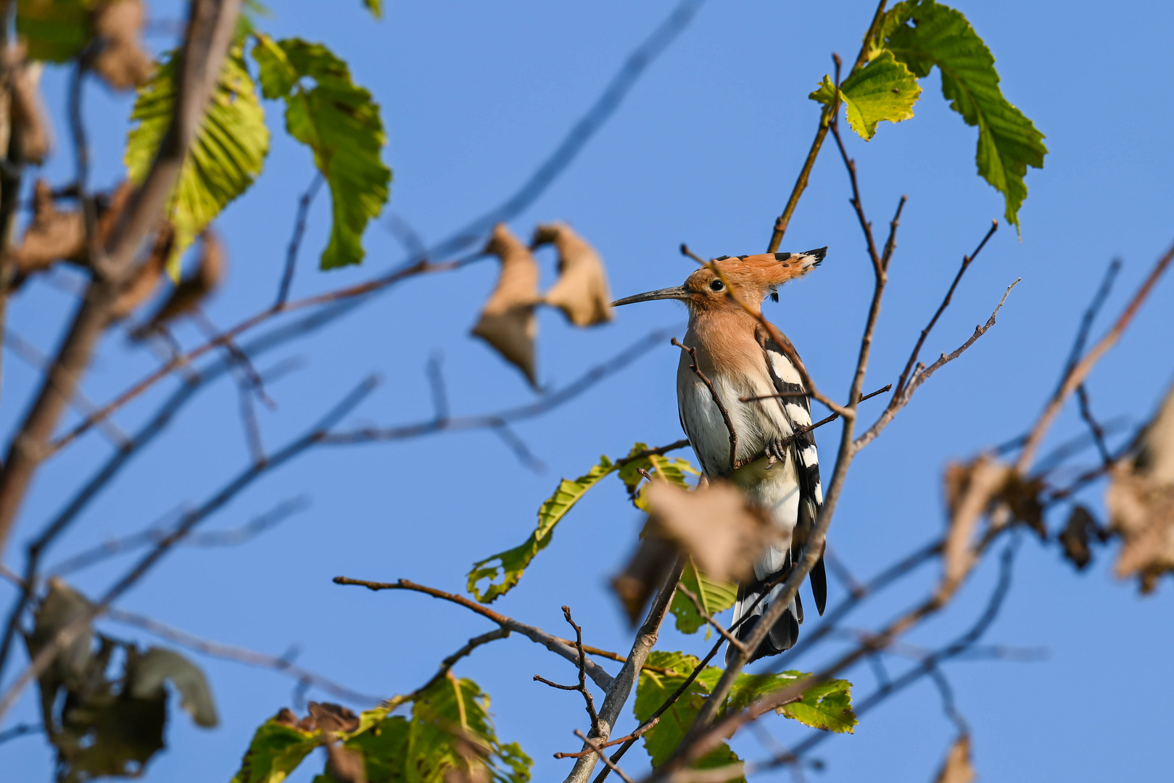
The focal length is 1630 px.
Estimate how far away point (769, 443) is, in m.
1.213
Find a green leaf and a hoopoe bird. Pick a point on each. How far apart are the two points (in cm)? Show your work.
Green leaf: pixel (330, 134), depth ≈ 81.7 cm
Hoopoe bird: pixel (753, 420), depth ≈ 121.6 cm
Difference in the image plane ≈ 29.4 cm
Depth difference = 121.6 - 81.7 = 39.9 cm
Straight-line distance = √(difference in the image plane² + depth difference²) = √(29.4² + 39.9²) = 49.6 cm
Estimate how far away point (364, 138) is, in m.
0.818
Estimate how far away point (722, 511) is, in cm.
60.9
